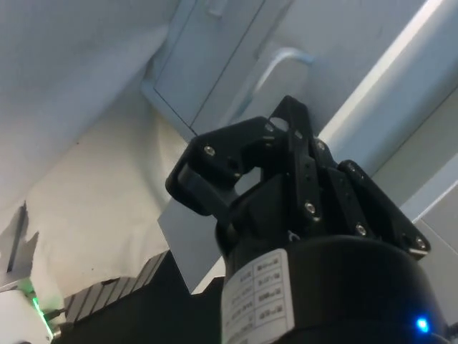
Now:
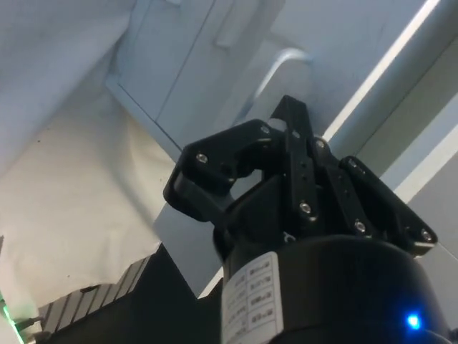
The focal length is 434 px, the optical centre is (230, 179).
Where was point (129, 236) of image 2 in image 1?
[150, 232]
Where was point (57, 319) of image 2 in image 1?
[78, 309]
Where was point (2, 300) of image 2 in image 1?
[32, 291]
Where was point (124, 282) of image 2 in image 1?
[142, 276]
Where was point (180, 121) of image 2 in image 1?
[215, 128]
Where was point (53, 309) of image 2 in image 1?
[75, 300]
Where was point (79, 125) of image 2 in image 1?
[115, 127]
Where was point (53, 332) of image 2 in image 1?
[73, 322]
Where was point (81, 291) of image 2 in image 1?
[102, 283]
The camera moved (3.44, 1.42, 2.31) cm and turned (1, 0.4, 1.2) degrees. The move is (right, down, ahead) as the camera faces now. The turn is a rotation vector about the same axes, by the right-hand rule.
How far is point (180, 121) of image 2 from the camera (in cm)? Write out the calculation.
In image 1: (215, 128)
Lens distortion: small
Without the rotation = (215, 128) rotated by (-1, -0.4, -1.2) degrees = (211, 136)
Parallax in x = 211 - 180 = 31 px
Pixels from centre = 211 - 230 = -19 px
Depth = (focal length * move right - pixels from centre * move ahead) / parallax = (434 * 3.44 - (-19) * 2.31) / 31 = (1492.96 - (-43.89)) / 31 = 1536.85 / 31 = 49.6 cm
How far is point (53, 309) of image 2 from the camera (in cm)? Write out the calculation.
In image 1: (75, 300)
Lens distortion: small
Without the rotation = (75, 300) rotated by (-1, -0.4, -1.2) degrees = (73, 312)
Parallax in x = 73 - 53 = 20 px
Pixels from centre = 73 - 230 = -157 px
Depth = (focal length * move right - pixels from centre * move ahead) / parallax = (434 * 3.44 - (-157) * 2.31) / 20 = (1492.96 - (-362.67)) / 20 = 1855.63 / 20 = 92.8 cm
